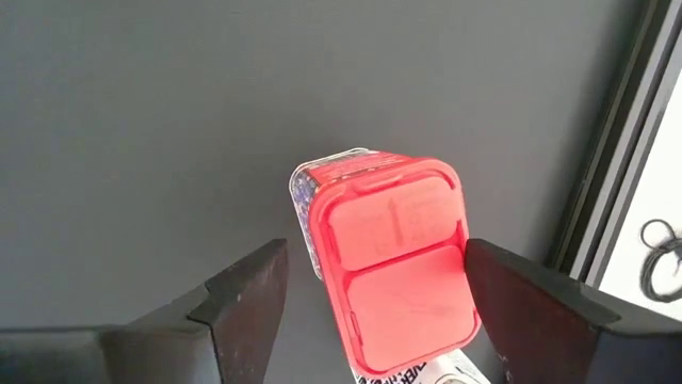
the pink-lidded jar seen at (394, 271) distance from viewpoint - 10.4 cm
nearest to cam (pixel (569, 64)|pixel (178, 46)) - pixel (178, 46)
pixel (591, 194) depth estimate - 20.5 cm
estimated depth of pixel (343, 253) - 9.9 cm
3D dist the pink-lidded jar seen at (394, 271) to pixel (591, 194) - 16.9 cm
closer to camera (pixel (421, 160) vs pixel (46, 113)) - pixel (421, 160)
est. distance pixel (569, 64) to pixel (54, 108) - 26.0 cm
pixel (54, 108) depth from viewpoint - 14.6 cm
